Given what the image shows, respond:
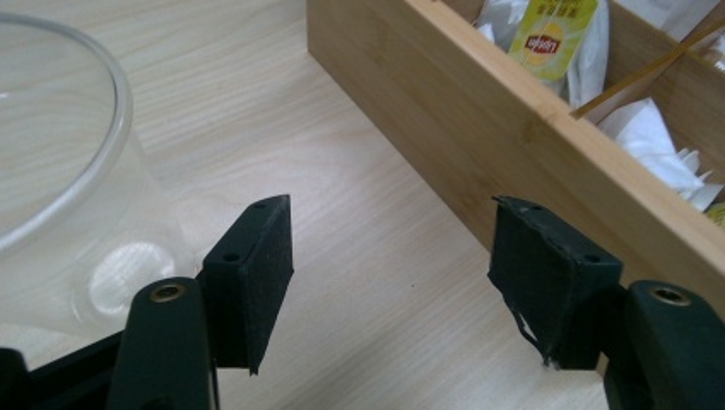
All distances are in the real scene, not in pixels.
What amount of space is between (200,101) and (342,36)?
85 mm

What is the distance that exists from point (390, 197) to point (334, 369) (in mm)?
83

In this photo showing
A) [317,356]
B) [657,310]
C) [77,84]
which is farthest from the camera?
[317,356]

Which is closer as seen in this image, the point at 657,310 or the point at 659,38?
the point at 657,310

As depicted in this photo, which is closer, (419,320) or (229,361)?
(229,361)

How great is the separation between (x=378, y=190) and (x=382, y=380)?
86mm

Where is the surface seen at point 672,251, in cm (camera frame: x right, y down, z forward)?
(8.7, 1.3, 10.2)

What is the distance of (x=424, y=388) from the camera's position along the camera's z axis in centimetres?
14.1

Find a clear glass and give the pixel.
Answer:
(58, 171)

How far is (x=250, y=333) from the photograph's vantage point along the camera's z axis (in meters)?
0.072

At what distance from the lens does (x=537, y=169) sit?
12.8cm

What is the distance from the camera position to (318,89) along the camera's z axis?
0.707ft

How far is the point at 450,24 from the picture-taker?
0.136 meters

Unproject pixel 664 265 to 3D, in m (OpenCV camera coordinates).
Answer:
(0.088, 0.018, 0.106)

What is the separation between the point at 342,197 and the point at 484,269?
74 millimetres

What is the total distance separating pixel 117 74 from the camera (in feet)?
0.288

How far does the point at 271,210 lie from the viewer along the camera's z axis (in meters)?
0.092

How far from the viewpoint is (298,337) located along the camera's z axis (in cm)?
14.6

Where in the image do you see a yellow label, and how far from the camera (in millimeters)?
(551, 33), 138 millimeters
